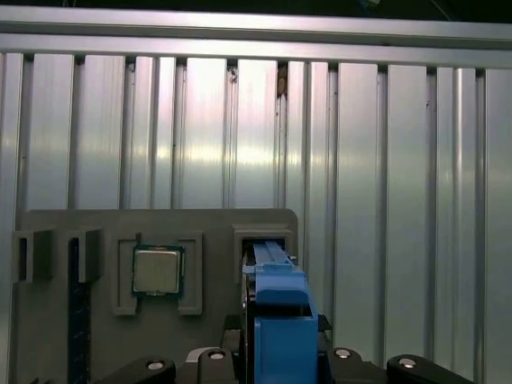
Input: How broad is the small square chip, in centimetres? Answer in JSON.
Output: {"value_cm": 3.5}
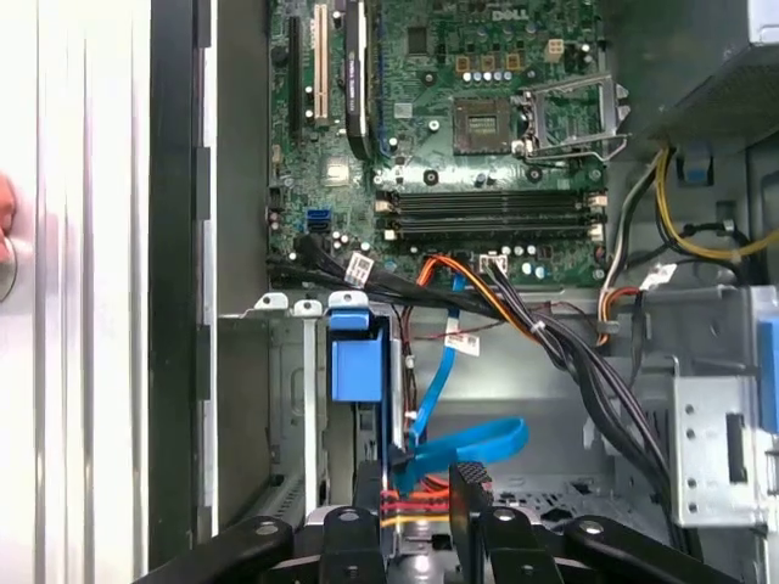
Input: How broad is the blue latch at x=356, y=353, in centimetres? Answer in JSON.
Output: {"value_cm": 2.3}
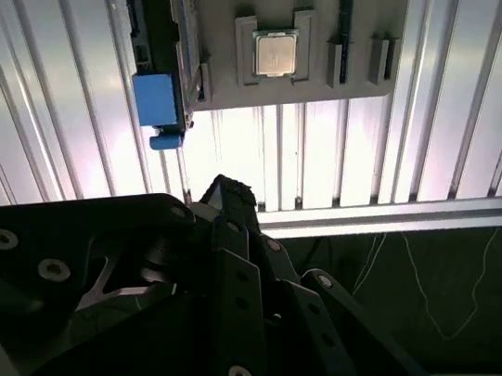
Input: How broad is the small square silver chip, in centimetres? Answer in JSON.
Output: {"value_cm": 3.2}
